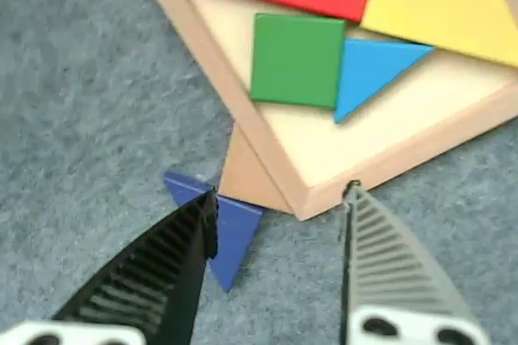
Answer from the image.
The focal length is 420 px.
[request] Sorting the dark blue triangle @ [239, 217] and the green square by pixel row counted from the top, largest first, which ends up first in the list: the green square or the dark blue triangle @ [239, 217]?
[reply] The dark blue triangle.
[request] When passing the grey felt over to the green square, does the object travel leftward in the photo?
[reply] No.
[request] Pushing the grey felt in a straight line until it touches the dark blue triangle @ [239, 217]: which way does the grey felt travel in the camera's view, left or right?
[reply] Right.
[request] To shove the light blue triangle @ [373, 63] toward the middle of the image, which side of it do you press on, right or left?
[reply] Right.
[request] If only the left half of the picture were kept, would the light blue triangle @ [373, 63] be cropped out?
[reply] Yes.
